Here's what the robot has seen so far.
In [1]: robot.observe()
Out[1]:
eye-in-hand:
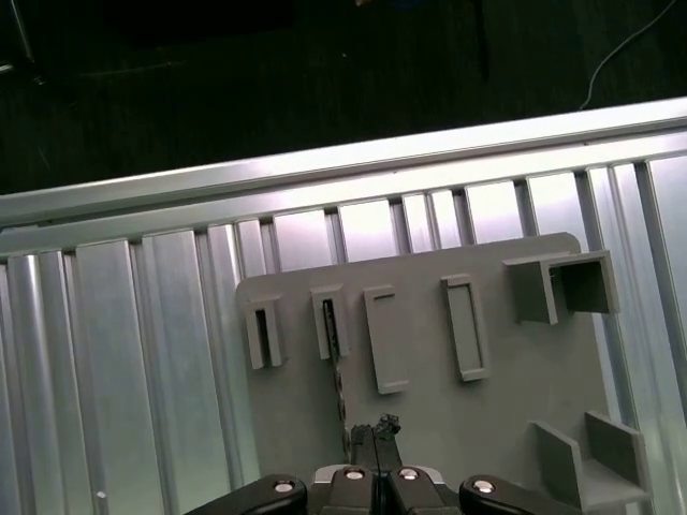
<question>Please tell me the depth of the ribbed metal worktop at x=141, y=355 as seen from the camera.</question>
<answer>0.248 m.</answer>
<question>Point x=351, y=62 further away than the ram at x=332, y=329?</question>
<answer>Yep.</answer>
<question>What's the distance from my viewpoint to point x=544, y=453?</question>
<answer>0.237 m.</answer>
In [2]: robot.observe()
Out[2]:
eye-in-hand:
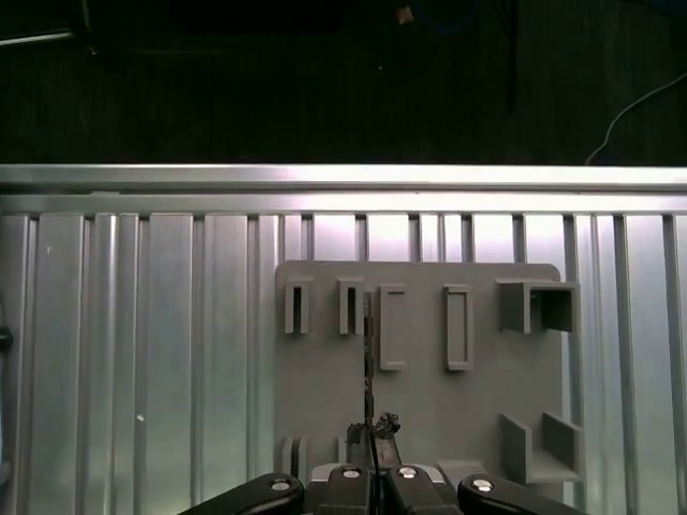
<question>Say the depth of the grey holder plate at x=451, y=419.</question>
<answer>0.301 m.</answer>
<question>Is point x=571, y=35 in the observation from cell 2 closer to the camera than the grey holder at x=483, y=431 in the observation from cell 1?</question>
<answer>Nope.</answer>
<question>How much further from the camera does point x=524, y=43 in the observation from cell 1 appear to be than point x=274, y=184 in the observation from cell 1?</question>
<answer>0.835 m.</answer>
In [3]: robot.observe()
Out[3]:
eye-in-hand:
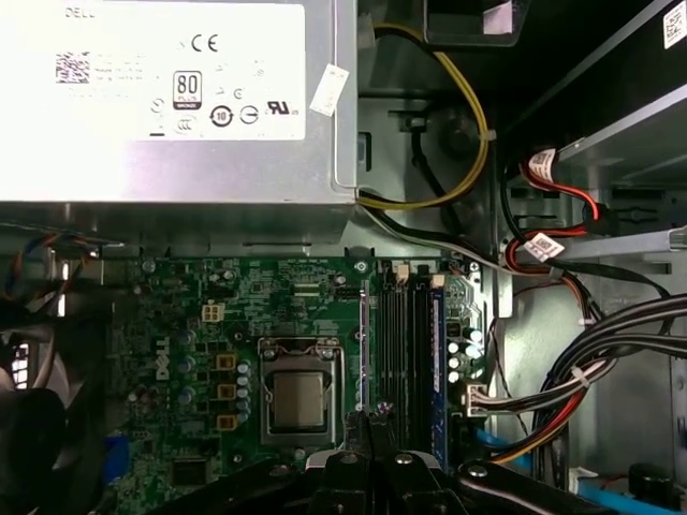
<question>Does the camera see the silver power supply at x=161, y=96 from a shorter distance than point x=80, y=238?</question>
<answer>Yep.</answer>
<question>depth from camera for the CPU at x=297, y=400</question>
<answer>0.259 m.</answer>
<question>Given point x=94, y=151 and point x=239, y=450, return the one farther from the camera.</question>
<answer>Point x=239, y=450.</answer>
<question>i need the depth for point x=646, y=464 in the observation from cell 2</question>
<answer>0.314 m.</answer>
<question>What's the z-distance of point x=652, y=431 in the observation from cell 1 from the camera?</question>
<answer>0.258 m.</answer>
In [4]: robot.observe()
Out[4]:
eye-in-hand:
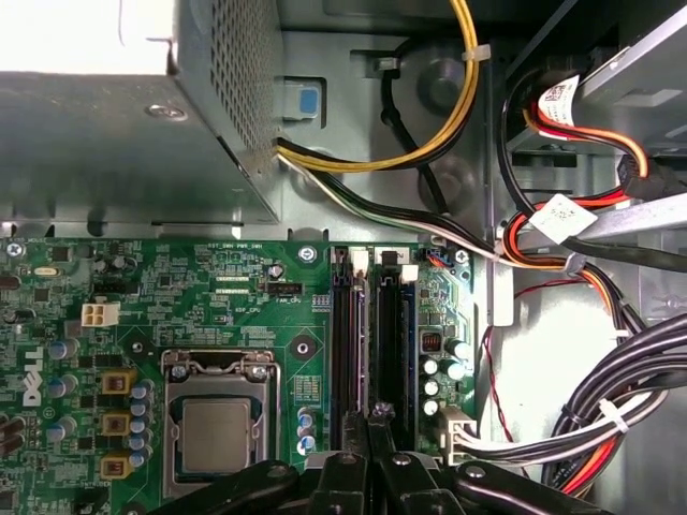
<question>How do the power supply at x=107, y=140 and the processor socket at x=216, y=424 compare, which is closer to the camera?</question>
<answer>The power supply.</answer>
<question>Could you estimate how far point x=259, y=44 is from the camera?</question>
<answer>0.134 m.</answer>
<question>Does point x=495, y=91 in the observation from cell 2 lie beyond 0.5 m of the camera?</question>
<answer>Yep.</answer>
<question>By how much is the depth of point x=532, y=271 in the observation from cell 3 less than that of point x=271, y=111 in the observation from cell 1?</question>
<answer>0.795 m.</answer>
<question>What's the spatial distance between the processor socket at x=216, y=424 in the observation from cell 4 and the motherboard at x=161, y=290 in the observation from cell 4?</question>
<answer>0.065 m.</answer>
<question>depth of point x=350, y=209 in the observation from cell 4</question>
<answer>0.195 m.</answer>
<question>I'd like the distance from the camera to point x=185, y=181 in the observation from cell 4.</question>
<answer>0.120 m.</answer>
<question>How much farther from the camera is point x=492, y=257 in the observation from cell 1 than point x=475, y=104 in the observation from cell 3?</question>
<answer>0.047 m.</answer>
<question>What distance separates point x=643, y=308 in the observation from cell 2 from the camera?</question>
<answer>0.320 m.</answer>
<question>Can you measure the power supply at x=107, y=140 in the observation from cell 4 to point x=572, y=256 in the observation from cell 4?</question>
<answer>0.165 m.</answer>
